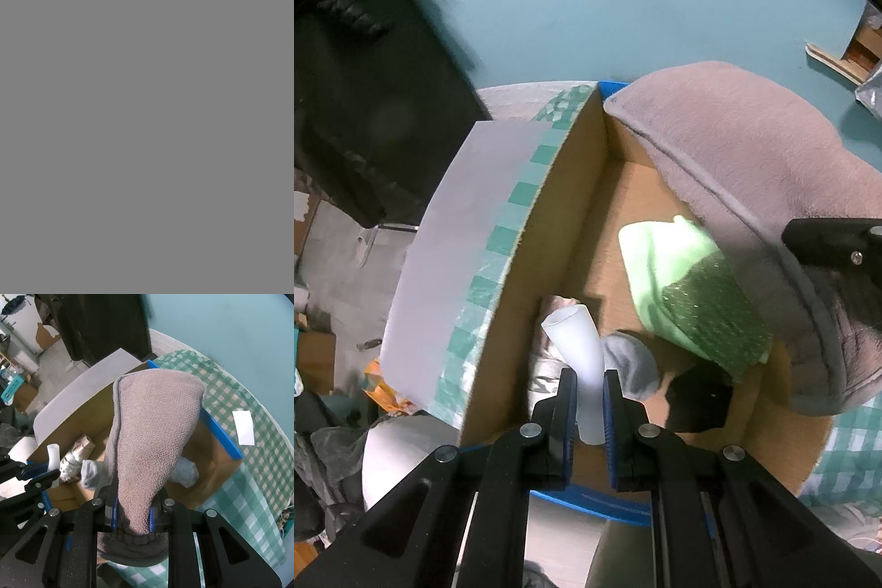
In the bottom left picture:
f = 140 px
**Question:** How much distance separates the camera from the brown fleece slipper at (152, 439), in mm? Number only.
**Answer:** 99

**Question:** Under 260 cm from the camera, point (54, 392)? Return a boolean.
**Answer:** true

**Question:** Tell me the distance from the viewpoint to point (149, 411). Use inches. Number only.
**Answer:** 4.4

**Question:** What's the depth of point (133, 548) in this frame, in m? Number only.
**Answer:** 0.077

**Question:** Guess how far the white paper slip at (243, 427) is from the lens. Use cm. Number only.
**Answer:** 58.3

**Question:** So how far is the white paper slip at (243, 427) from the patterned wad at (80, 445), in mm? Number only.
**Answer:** 712

